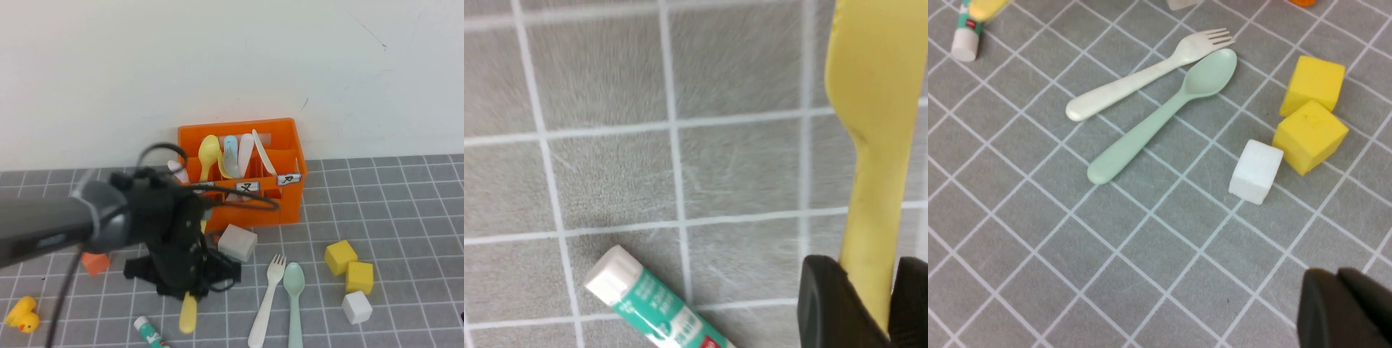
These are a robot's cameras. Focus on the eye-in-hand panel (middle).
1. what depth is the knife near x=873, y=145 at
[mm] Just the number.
111
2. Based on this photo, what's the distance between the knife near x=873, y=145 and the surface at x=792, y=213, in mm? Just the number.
86
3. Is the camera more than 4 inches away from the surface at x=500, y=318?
yes
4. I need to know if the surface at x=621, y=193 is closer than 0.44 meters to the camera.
yes
